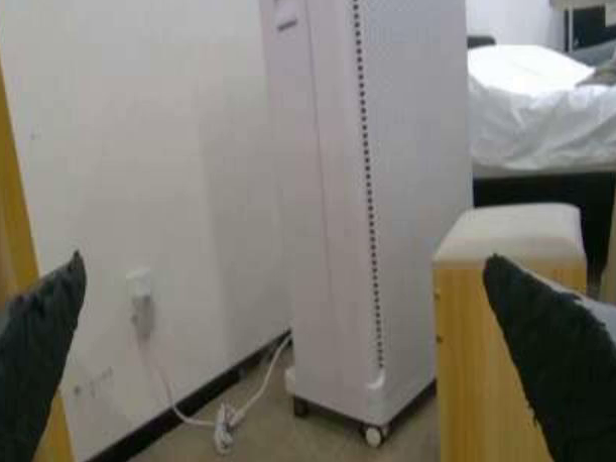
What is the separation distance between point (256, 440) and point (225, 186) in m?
0.622

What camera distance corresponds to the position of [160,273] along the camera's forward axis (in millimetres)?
1421

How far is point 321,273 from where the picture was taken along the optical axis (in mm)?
1262

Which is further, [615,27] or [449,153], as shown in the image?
[615,27]

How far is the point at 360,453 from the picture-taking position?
125.4 cm

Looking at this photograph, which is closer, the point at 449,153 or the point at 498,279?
the point at 498,279

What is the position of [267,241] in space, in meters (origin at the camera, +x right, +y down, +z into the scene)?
(-0.151, 0.030, 1.766)

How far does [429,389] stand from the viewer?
147.4cm

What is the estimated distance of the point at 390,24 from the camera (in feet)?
3.816

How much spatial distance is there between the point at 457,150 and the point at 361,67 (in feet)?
1.546

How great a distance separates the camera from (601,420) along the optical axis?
9.8cm

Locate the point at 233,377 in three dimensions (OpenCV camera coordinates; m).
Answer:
(-0.260, 0.379, 1.648)

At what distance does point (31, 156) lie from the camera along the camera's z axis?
1.143 metres

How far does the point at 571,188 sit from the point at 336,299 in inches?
46.85

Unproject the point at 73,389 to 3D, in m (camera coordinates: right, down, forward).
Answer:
(-0.625, 0.316, 1.218)

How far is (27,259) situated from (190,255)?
1037 mm

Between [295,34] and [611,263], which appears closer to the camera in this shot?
[295,34]

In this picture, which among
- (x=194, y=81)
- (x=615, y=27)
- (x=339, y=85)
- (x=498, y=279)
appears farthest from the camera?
(x=615, y=27)

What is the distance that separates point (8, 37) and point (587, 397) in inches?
51.48

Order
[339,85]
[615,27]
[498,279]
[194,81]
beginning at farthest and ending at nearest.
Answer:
1. [615,27]
2. [194,81]
3. [339,85]
4. [498,279]

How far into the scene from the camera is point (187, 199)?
148.8 centimetres

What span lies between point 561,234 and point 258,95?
106.4 cm

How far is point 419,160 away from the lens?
129.4 centimetres
